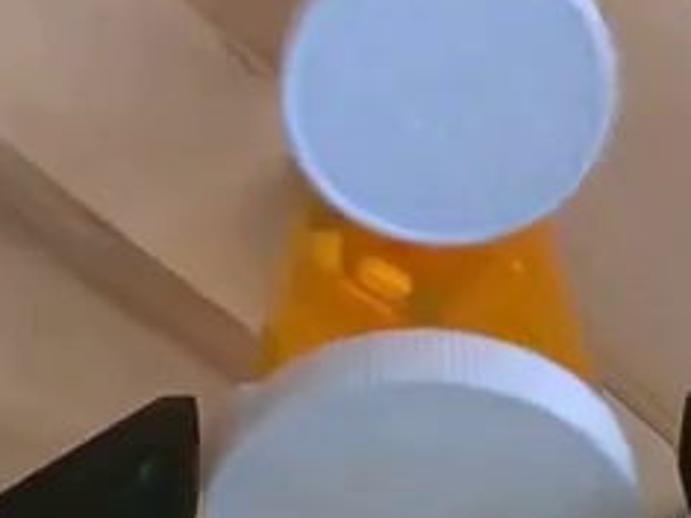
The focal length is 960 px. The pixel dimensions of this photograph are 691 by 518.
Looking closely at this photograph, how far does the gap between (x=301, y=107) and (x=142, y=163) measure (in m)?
0.079

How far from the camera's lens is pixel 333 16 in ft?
0.231

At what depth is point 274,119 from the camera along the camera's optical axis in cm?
14.3

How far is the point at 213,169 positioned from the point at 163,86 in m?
0.015

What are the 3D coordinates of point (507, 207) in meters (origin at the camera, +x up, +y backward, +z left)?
(0.004, -0.078, -0.013)

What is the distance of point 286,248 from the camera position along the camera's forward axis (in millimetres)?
156

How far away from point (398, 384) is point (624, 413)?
9.8 centimetres

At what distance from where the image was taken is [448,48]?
71mm

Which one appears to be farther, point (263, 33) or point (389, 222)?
point (263, 33)

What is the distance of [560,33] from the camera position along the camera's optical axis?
0.070 meters

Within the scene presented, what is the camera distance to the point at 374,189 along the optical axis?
7.8cm

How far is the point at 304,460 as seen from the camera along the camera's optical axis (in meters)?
0.089

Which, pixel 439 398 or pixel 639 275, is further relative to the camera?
pixel 639 275

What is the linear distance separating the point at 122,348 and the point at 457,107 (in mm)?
111

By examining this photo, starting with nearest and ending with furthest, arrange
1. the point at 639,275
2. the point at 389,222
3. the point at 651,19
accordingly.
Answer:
the point at 389,222
the point at 651,19
the point at 639,275

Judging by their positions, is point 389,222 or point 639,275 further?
point 639,275

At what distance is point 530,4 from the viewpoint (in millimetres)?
69

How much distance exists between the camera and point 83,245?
15.8 centimetres

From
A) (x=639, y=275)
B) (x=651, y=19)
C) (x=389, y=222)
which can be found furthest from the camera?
(x=639, y=275)

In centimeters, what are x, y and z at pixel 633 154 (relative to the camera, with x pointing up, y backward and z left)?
(1.6, -14.2, -4.3)

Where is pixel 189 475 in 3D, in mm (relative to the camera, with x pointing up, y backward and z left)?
(-22, -99, 16)

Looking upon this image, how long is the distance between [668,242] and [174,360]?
0.087 metres
